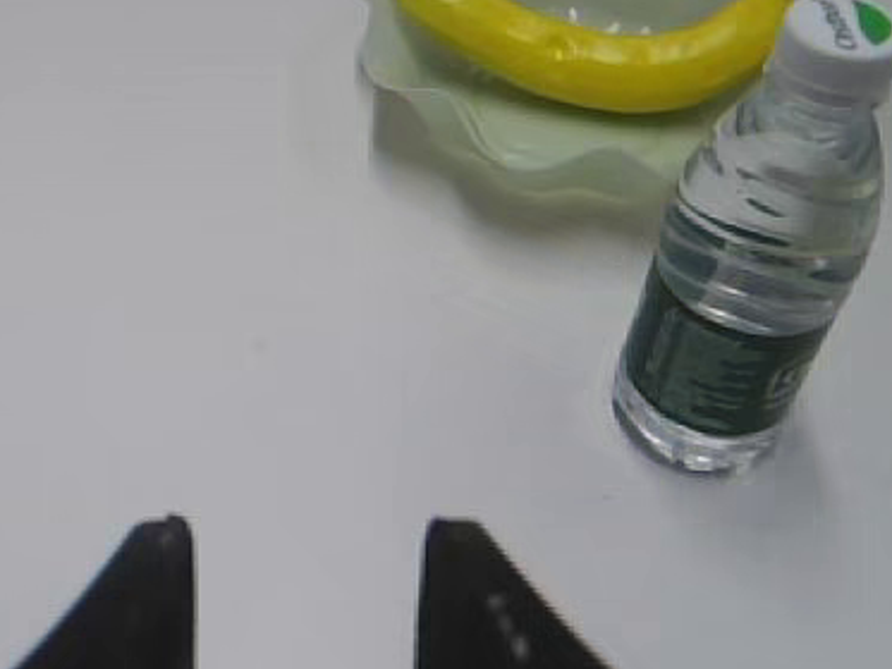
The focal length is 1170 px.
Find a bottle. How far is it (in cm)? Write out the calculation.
Location: (768, 230)
Edges: (679, 187), (856, 276)
Size in pixels = sqrt((856 - 679)^2 + (276 - 187)^2) = 198 px
Physical size: about 5.7 cm
Depth = focal length * physical size / size in pixels = 1170 * 5.7 / 198 = 33.7 cm
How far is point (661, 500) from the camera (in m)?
0.413
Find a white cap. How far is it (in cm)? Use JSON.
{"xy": [838, 44], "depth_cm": 30.8}
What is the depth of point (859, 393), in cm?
44.5
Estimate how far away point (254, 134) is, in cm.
54.9
